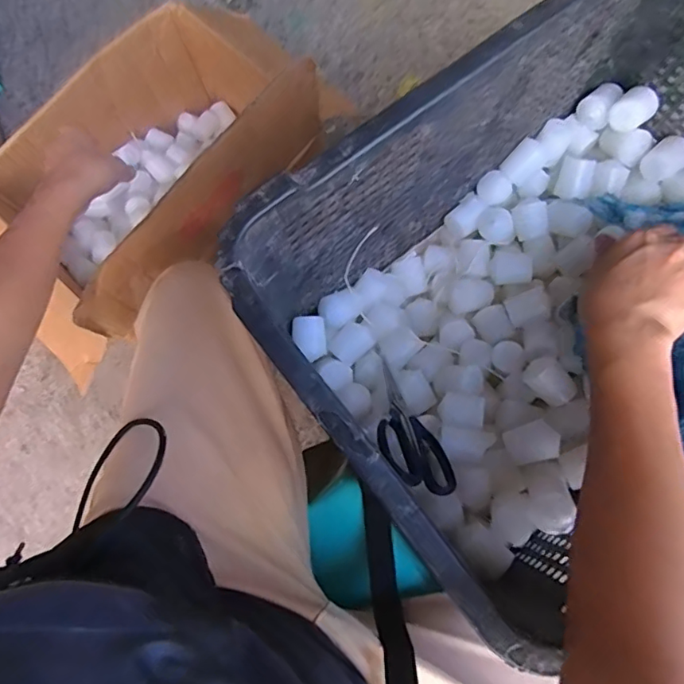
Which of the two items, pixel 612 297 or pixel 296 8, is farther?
pixel 296 8

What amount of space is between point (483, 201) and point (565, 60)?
0.166 meters

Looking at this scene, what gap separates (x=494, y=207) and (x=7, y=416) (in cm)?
90.1

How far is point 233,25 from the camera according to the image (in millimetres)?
916

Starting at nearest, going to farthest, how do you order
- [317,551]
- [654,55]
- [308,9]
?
1. [317,551]
2. [654,55]
3. [308,9]

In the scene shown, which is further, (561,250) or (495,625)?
(561,250)

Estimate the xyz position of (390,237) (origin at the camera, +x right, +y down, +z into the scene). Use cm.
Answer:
(5.4, -11.5, 59.5)

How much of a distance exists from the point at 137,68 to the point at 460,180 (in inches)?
23.72

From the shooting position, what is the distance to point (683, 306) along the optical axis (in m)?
0.383

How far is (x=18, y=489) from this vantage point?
0.984 m

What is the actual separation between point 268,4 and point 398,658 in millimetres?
1260

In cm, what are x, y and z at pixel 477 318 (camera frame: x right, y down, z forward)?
(15.4, -2.7, 61.6)

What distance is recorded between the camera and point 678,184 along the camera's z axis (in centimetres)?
59.7

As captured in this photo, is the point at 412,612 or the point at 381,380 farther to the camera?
the point at 381,380

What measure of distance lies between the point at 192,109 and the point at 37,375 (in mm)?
568

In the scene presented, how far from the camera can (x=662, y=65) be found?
0.565 meters

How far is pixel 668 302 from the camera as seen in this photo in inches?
14.92

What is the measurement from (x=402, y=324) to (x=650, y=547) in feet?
1.210

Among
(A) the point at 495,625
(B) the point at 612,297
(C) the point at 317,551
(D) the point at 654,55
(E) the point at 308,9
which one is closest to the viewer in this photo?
(A) the point at 495,625

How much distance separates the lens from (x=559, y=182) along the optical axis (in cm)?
64.1

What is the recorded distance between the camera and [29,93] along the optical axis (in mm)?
1172

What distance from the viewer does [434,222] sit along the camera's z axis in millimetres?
647

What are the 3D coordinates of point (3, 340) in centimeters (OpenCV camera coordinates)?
(-24.0, -0.1, 38.3)
